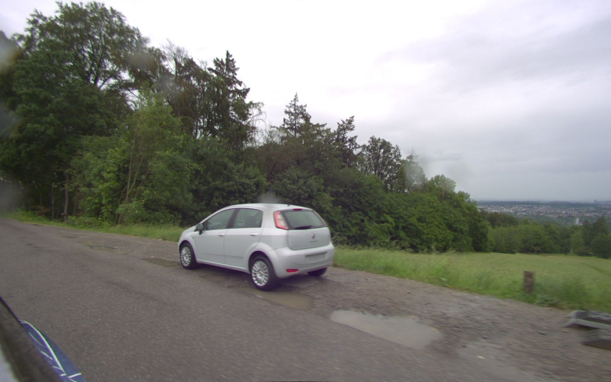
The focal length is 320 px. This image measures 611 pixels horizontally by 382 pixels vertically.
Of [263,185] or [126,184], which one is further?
[263,185]

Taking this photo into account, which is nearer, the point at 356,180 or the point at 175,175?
the point at 175,175

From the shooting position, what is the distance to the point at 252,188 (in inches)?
1381

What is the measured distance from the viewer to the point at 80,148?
3227cm

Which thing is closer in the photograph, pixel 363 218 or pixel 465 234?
pixel 363 218

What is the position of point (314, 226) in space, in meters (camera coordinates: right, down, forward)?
(0.26, 0.66, 5.88)

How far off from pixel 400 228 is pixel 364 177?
43.8ft

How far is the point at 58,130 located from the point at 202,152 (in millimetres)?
13592

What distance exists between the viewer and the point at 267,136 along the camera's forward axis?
47538 millimetres

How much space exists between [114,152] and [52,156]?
1381 centimetres

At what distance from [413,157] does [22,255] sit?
79867 millimetres

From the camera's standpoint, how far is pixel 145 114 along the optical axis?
2.40 m

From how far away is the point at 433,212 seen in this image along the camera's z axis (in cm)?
7059

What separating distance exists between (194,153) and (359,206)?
2867 cm

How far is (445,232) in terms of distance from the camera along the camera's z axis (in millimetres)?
73369

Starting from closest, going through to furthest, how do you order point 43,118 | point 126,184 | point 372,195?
point 126,184 < point 43,118 < point 372,195

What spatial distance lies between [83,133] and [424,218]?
60.7 metres

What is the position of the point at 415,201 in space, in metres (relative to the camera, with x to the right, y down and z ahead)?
(26.60, 2.66, 73.44)

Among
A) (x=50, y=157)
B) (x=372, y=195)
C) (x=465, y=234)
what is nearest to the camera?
(x=50, y=157)

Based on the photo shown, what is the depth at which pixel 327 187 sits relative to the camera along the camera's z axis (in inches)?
1943

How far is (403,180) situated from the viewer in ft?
258

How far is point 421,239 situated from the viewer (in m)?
63.5

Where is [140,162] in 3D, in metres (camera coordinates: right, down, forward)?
(-11.55, -1.91, 22.92)
